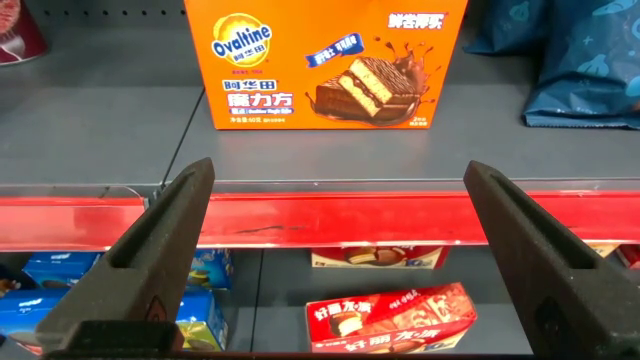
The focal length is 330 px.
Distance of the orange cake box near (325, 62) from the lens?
27.4 cm
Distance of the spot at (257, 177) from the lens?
26.2 cm
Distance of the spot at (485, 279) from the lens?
67.4 cm
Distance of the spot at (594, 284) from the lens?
7.4 cm
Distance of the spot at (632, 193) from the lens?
26.1 cm
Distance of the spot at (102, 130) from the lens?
30.6 cm
